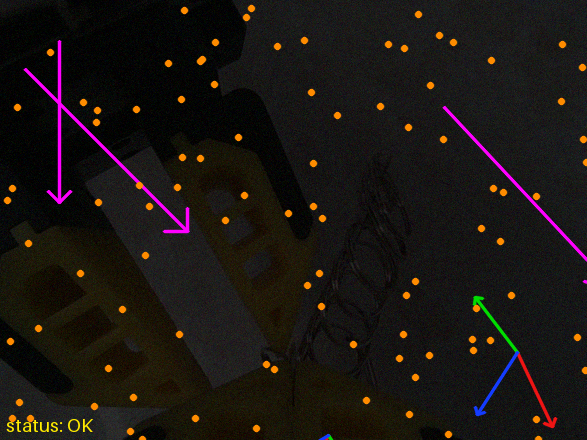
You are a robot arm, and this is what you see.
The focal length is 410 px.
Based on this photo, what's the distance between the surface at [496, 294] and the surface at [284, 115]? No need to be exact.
about 20 centimetres
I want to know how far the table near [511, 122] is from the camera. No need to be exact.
about 32 centimetres
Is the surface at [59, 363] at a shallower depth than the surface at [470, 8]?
yep
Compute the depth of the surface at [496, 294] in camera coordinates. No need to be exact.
about 25 centimetres
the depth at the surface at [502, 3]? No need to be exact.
about 38 centimetres
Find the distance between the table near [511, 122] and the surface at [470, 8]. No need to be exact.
about 13 centimetres
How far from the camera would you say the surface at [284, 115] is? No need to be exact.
about 32 centimetres
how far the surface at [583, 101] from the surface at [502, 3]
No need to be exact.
about 13 centimetres
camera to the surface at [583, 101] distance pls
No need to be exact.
about 32 centimetres
